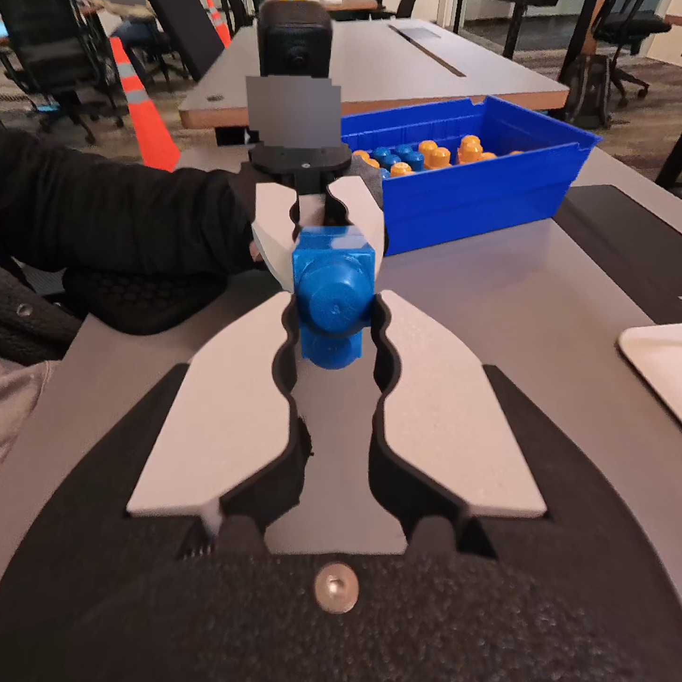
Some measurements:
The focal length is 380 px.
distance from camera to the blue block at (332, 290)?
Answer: 12.6 cm
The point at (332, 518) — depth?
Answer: 24.9 cm
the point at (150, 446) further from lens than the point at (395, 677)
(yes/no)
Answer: yes
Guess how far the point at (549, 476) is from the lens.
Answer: 6.9 cm
